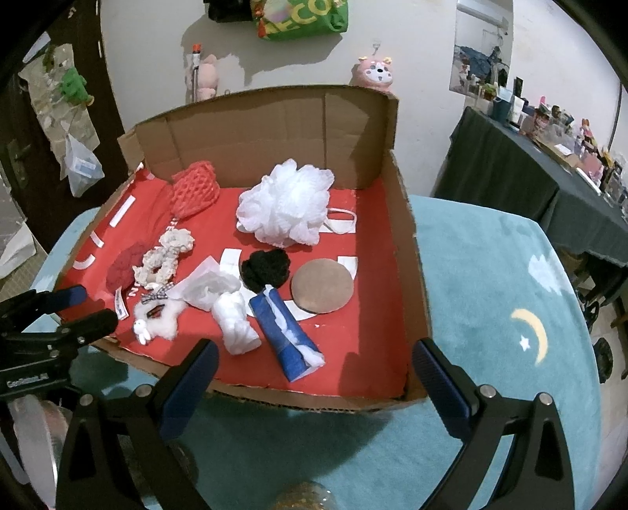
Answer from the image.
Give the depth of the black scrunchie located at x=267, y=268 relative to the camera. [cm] The camera is separated from the black scrunchie located at x=267, y=268 by 19.2cm.
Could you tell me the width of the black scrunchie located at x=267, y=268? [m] The black scrunchie located at x=267, y=268 has a width of 0.028m.
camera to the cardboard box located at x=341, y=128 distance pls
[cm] Relative to the camera, the cardboard box located at x=341, y=128 sits at a depth of 23.6cm.
